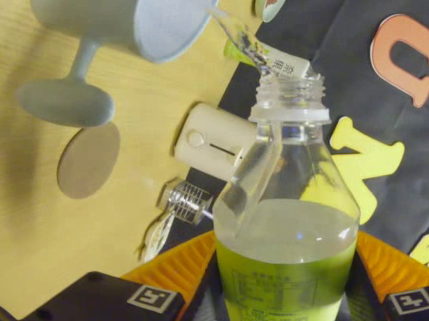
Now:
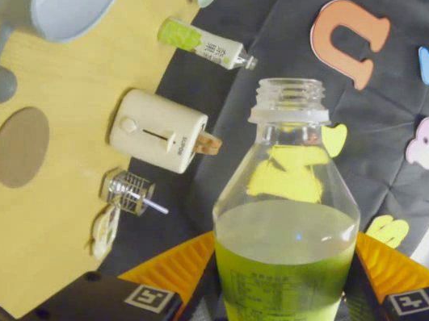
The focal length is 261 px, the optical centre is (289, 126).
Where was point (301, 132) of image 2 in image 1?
moved
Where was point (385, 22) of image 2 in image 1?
out of view
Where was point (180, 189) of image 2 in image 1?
hidden
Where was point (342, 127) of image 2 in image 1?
[399, 145]
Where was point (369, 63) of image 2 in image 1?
[428, 80]
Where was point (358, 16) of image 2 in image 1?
[416, 31]
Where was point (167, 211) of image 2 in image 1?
hidden
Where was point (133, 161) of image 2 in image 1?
[192, 172]
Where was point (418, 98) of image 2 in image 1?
out of view
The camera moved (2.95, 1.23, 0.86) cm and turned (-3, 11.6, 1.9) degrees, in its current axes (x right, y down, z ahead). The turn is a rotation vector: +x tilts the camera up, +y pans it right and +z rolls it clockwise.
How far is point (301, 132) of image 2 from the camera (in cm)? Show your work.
Same point in image 1: it moved, so can't triangulate
Estimated depth ≈ 10.4 cm
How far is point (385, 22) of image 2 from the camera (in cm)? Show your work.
Same point in image 1: out of view, so can't triangulate
Estimated depth ≈ 85.2 cm
